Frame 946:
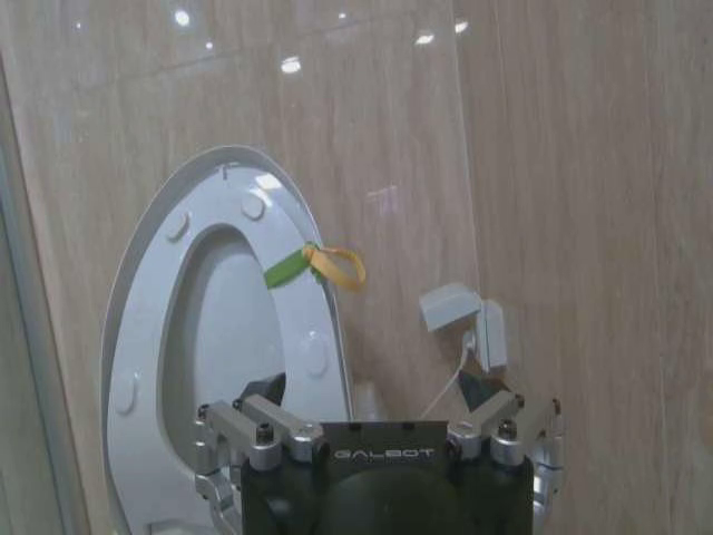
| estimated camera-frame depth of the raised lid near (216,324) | 59cm |
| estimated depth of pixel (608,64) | 33cm |
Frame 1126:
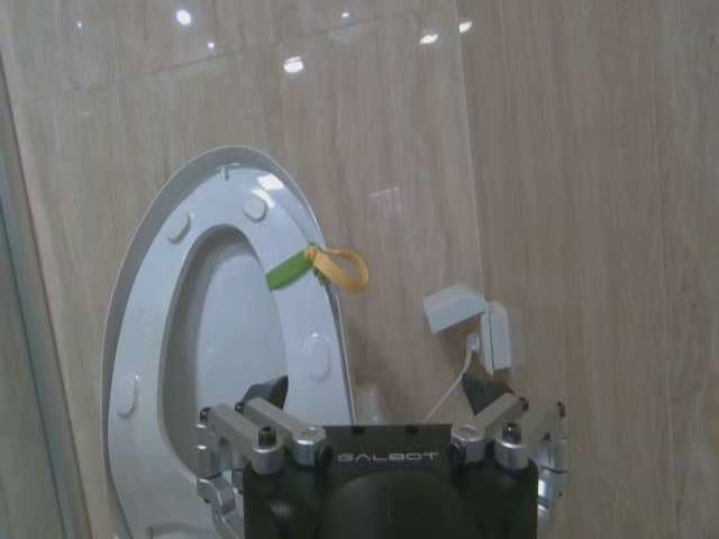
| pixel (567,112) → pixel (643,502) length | 32cm |
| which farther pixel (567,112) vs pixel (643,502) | pixel (567,112) |
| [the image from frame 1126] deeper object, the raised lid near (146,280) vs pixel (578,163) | the raised lid near (146,280) |
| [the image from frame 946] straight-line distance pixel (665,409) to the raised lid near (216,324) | 58cm |
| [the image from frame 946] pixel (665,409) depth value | 30cm |
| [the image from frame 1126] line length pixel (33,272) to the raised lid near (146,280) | 54cm |
